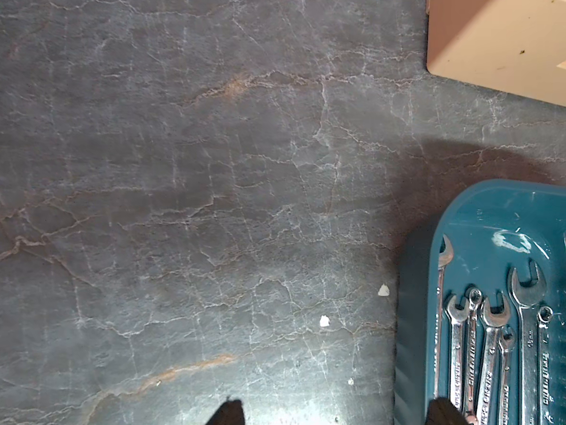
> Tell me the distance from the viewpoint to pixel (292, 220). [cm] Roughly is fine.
23 centimetres.
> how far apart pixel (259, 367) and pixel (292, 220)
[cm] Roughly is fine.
9 centimetres.
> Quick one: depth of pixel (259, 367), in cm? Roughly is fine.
21 centimetres.
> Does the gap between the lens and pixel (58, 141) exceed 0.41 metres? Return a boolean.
False
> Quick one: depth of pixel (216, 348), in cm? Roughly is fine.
21 centimetres.
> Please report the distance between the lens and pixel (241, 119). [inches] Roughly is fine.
9 inches.
